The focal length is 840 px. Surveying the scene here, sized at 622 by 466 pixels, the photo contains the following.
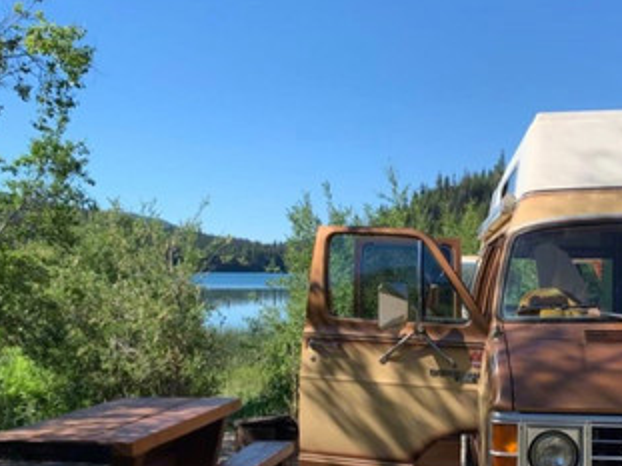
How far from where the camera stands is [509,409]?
371 cm

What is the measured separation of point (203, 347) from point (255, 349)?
1065 millimetres

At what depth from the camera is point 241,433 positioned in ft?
30.9

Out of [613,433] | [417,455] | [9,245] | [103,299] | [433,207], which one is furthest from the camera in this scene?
[433,207]

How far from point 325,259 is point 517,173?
1.57 meters

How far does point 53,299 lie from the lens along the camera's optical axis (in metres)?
10.3

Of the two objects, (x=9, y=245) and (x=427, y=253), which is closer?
(x=427, y=253)

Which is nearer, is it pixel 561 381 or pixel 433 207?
pixel 561 381

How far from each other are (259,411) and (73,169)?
18.4 ft

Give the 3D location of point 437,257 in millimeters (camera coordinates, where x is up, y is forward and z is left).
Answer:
(-151, 5301, -799)

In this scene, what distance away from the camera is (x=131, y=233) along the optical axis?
14615mm

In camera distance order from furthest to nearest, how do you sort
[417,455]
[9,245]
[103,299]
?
1. [103,299]
2. [9,245]
3. [417,455]

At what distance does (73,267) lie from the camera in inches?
480

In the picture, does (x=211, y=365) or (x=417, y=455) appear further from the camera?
(x=211, y=365)

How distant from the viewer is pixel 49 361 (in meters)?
10.2

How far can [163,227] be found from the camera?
14.8m

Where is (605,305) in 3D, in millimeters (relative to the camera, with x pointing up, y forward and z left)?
(-395, 4528, -1636)

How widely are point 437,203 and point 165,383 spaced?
304 inches

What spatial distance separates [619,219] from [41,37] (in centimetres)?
549

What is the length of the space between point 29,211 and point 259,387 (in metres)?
6.28

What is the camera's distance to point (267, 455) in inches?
258

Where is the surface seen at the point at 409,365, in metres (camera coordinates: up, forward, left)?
(-0.84, 5.29, -0.62)

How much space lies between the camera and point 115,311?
13505 mm
